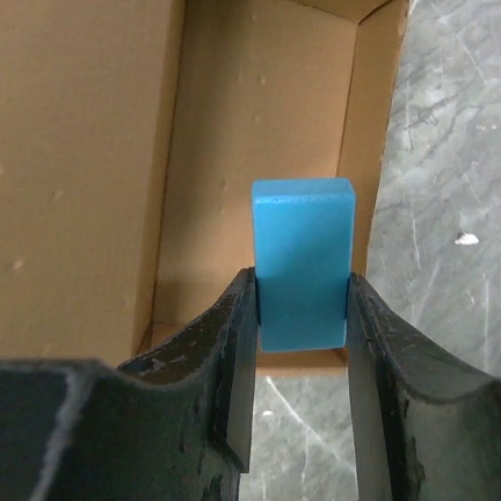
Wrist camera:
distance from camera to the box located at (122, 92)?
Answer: 16 cm
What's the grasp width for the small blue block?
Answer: 3 cm
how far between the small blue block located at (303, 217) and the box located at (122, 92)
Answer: 8 cm
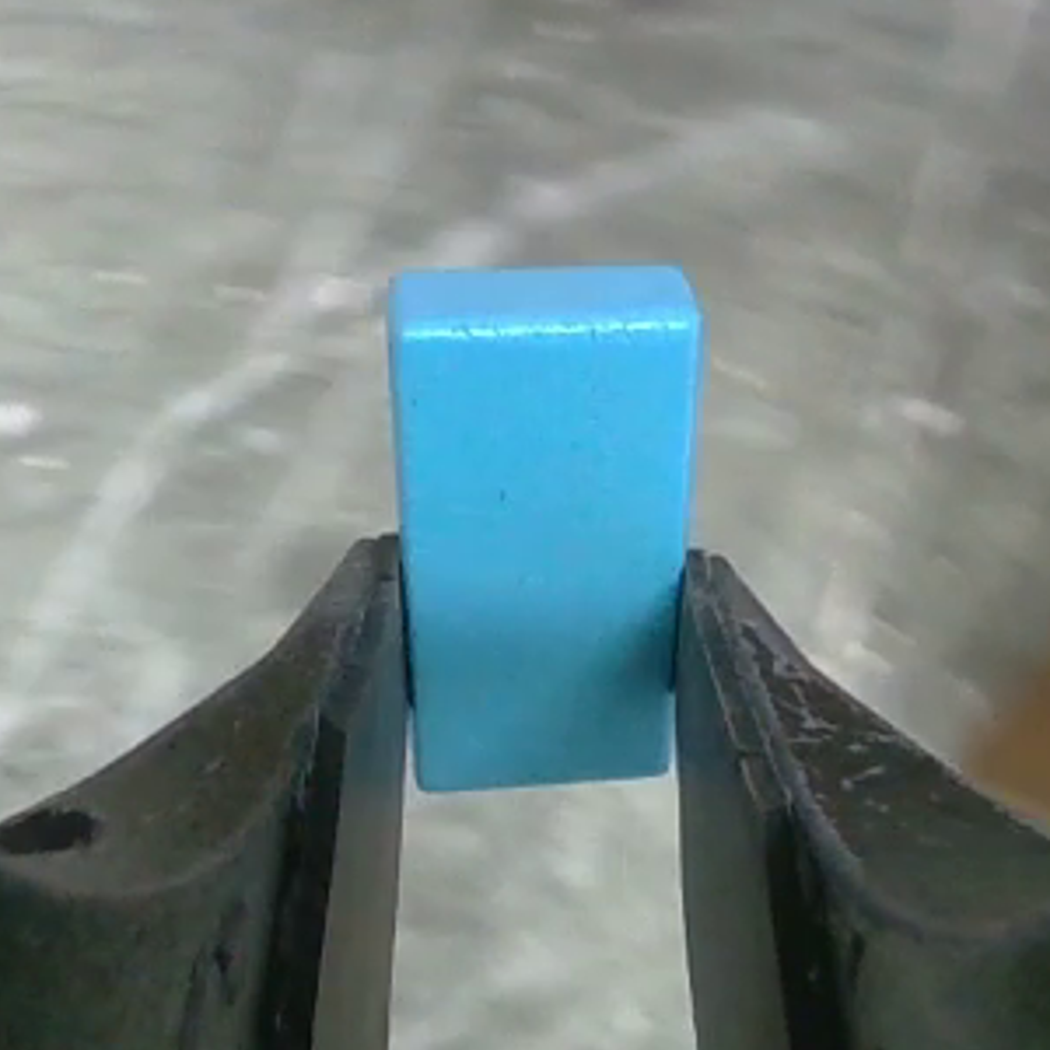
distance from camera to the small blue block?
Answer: 13 cm
